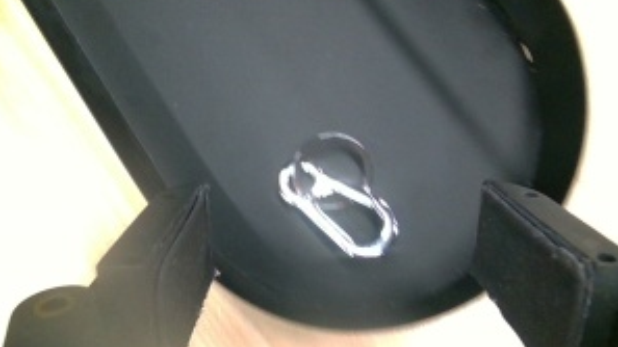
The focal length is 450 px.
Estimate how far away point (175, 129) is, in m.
0.179
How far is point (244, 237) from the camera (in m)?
0.175
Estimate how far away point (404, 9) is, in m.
0.182
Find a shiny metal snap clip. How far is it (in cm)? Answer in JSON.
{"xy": [315, 190], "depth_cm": 17.7}
